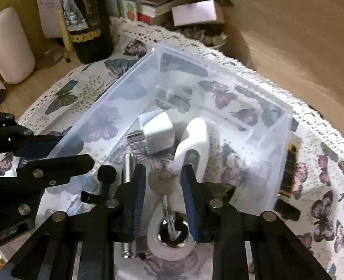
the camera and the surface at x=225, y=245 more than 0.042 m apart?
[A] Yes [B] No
[A]

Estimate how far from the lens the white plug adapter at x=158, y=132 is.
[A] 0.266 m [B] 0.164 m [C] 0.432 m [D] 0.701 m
[B]

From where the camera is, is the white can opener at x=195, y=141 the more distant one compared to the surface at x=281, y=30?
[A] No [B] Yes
[A]

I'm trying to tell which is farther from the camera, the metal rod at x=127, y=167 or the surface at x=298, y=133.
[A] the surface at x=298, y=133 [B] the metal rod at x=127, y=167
[A]

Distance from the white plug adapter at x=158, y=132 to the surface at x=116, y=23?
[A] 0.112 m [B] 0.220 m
[B]

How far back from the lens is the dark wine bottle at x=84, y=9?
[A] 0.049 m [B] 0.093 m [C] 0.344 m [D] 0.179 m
[D]

